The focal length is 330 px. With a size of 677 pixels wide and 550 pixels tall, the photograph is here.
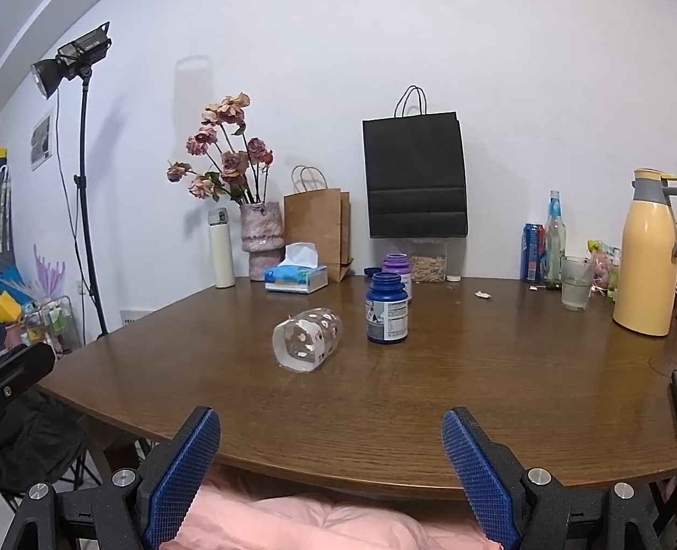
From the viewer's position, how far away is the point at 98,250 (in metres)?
1.344

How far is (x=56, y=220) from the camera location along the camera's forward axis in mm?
1431

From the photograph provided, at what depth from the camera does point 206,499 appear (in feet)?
0.785

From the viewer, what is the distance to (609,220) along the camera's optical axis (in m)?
0.748

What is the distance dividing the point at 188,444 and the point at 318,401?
277mm

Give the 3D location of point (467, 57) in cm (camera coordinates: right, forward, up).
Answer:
(37.8, 77.9, 66.2)

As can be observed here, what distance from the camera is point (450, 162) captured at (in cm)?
75.1

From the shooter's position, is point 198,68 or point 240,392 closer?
point 240,392

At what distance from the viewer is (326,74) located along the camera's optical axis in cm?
90.7

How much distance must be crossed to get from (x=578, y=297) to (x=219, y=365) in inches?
27.52

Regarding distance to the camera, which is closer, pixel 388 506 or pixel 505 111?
pixel 388 506

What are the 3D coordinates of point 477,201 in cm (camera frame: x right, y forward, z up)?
(39.1, 87.1, 21.7)

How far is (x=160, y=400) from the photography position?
0.338 metres

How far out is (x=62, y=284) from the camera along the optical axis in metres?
1.510

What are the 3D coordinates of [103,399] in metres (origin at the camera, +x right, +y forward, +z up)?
(-0.312, 0.334, -0.153)

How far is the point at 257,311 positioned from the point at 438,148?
0.577m

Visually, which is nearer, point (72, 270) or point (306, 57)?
point (306, 57)

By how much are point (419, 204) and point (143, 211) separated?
1.103 meters

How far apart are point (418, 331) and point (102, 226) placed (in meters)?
1.534

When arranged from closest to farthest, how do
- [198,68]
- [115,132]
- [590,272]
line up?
1. [590,272]
2. [198,68]
3. [115,132]

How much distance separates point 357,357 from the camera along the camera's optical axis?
0.442 m

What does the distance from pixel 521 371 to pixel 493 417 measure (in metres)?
0.118

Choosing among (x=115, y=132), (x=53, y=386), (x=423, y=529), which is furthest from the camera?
(x=115, y=132)
